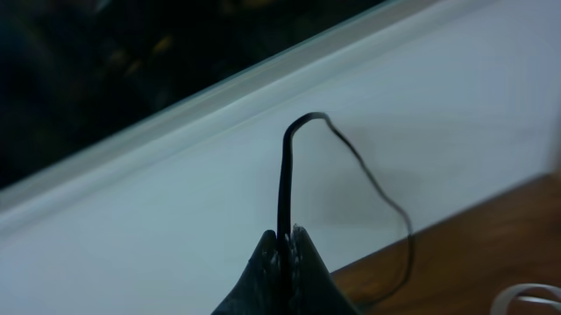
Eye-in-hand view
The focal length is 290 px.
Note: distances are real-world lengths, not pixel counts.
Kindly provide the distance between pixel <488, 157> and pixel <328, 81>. It comes to 31.8 cm.
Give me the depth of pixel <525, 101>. That's 38.5 cm.
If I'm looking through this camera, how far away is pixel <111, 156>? Close to 29.4 cm.
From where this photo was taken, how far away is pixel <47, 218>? Close to 29.8 cm.
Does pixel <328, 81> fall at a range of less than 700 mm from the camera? Yes.
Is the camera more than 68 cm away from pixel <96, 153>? No.
